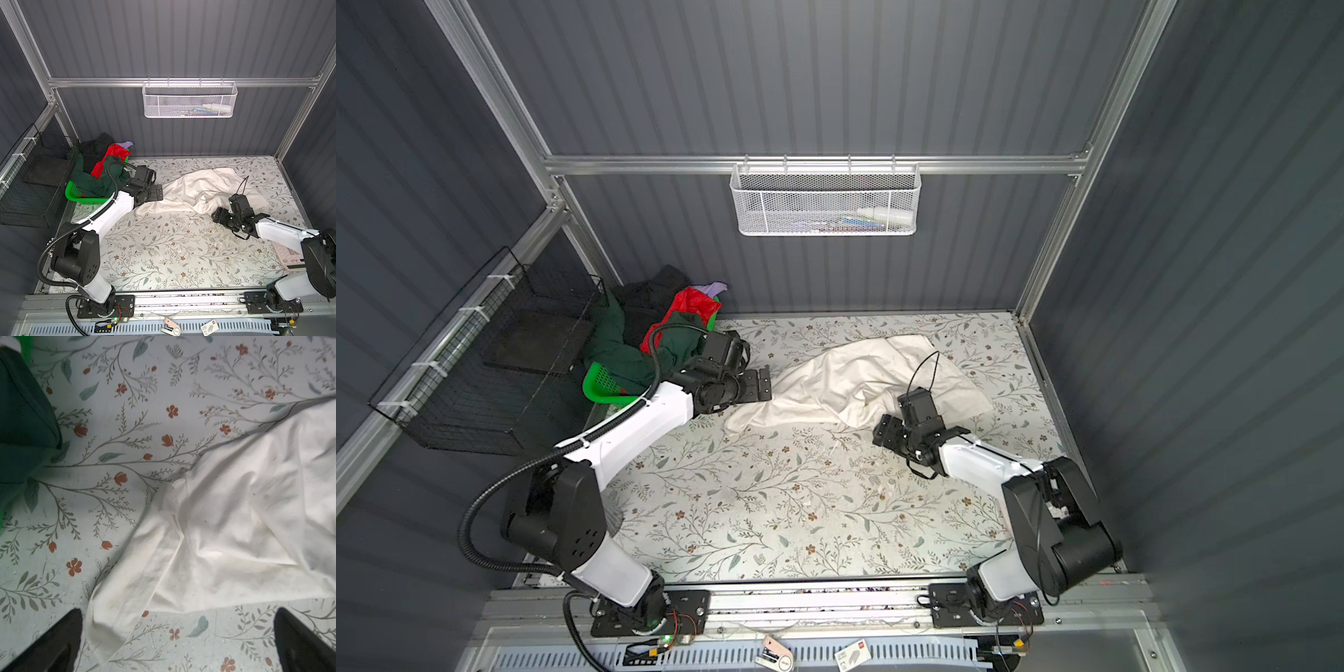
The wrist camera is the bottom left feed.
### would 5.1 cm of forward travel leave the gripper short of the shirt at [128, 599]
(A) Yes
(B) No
(A) Yes

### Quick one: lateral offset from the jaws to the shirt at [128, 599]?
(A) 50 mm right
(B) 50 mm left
(B) 50 mm left

